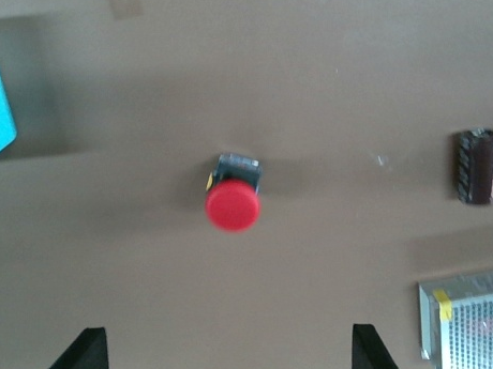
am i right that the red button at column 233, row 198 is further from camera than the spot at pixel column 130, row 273 no
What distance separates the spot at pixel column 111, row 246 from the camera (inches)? 15.1 in
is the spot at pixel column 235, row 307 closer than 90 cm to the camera yes
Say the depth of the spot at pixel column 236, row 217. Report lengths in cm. 29.3 cm
